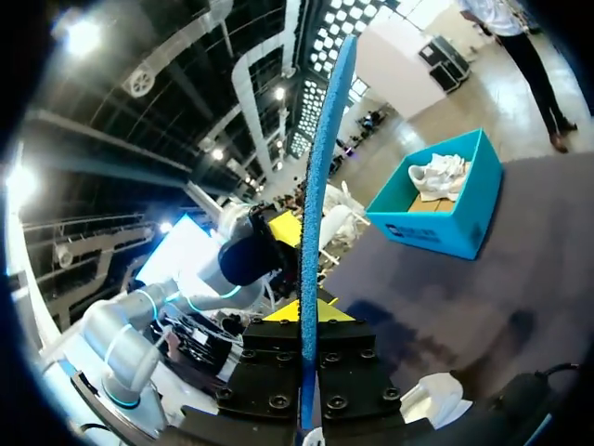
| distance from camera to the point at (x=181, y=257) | 1542 mm. |
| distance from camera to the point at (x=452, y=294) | 308 mm. |
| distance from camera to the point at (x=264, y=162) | 7360 mm. |
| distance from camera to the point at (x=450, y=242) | 339 mm. |
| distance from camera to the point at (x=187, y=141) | 4714 mm. |
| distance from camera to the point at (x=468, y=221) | 287 mm. |
